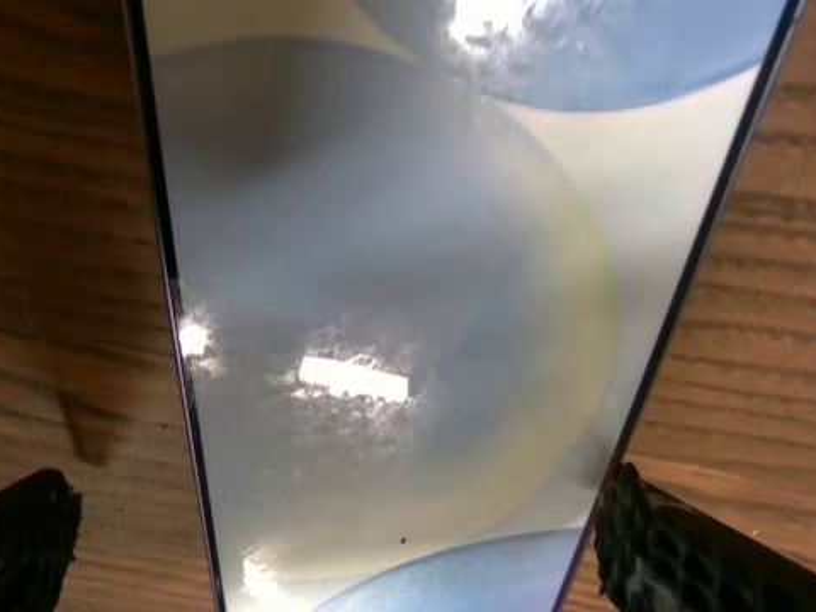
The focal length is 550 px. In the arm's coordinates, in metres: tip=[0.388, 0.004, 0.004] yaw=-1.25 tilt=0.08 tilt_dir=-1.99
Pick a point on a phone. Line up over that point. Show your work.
Phone: pixel (444, 164)
Where the gripper would land: (339, 470)
Gap right in the picture ≈ 0.014 m
Gap up in the picture ≈ 0.057 m
Picture right, in the arm's axes = (cos(yaw), sin(yaw)) = (cos(-1.25), sin(-1.25)) = (0.315, -0.949)
Picture up, in the arm's axes = (-sin(yaw), cos(yaw)) = (0.949, 0.315)
Move = gap right × picture right + gap up × picture up = 0.014 × (0.315, -0.949) + 0.057 × (0.949, 0.315) = (0.059, 0.005) m
Goal = tip + move = (0.388, 0.004) + (0.059, 0.005) = (0.447, 0.009) m
Distance to move = √(0.059² + 0.005²) = 0.059 m
Lined up already (within 0.02 m)? 0.059 ≥ 0.02, so no
